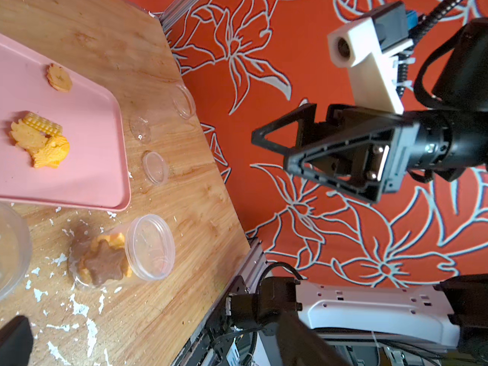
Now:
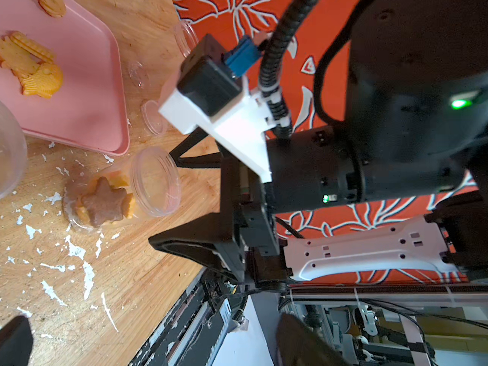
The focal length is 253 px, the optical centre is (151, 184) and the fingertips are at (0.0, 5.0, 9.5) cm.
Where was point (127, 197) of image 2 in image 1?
[126, 258]
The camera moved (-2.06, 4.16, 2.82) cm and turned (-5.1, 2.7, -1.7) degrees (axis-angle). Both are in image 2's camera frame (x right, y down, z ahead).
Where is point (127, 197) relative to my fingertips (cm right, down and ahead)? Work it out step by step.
Same point in image 1: (126, 258)
Lens distortion: small, but non-square pixels can throw off triangulation
Estimated depth ≈ 26.2 cm
Right of the camera = (x - centre x) * depth / focal length = (127 - 151) * 26.2 / 253 = -2.5 cm
Down from the camera = (y - centre y) * depth / focal length = (197 - 184) * 26.2 / 253 = 1.3 cm
Offset = (right, down, depth) - fingertips = (-2.5, 1.3, 26.2) - (0.0, 5.0, 9.5) = (-2.5, -3.7, 16.7) cm
Would closing now pinch that exact spot? no
